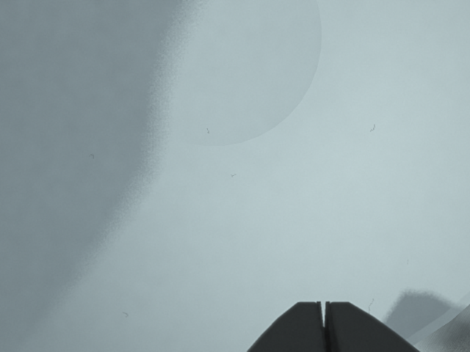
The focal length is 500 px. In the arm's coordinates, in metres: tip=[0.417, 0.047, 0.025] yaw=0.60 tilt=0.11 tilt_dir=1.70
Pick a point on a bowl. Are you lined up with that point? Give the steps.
Bowl: at (258, 162)
Going straight down, the gripper lands at: (295, 200)
Gap right in the picture: about -0.012 m
Gap up in the picture: about 0.011 m
Picture right, in the arm's axes = (cos(yaw), sin(yaw)) = (cos(0.60), sin(0.60)) = (0.825, 0.565)
Picture up, in the arm's axes = (-sin(yaw), cos(yaw)) = (-0.565, 0.825)
Move = gap right * picture right + gap up * picture up = -0.012 * (0.825, 0.565) + 0.011 * (-0.565, 0.825) = (-0.016, 0.002) m
Goal = tip + move = (0.417, 0.047) + (-0.016, 0.002) = (0.401, 0.049) m
Length of the move = sqrt((-0.016)^2 + 0.002^2) = 0.016 m
Lined up (within 0.02 m)? 0.016 < 0.02, so yes
